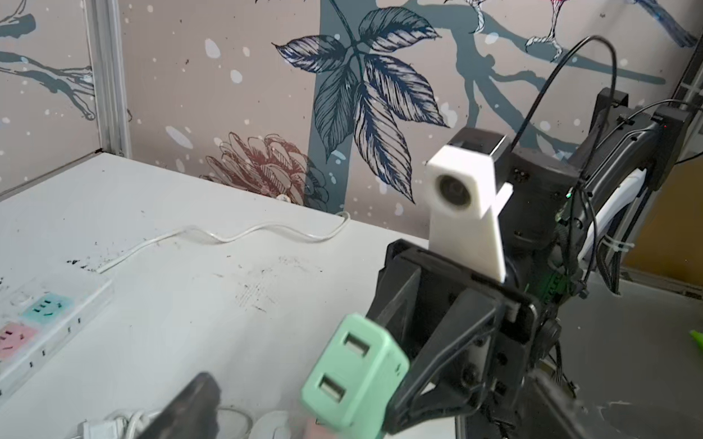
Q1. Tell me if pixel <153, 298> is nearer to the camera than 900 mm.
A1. Yes.

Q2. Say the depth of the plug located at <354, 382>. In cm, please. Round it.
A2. Close to 16 cm.

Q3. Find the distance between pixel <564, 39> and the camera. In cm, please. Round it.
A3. About 55 cm from the camera.

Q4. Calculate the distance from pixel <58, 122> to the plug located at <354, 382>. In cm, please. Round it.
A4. That's roughly 80 cm.

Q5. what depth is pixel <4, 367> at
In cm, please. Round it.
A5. Roughly 38 cm.

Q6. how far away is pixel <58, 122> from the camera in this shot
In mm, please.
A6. Pixel <58, 122> sits about 704 mm away.

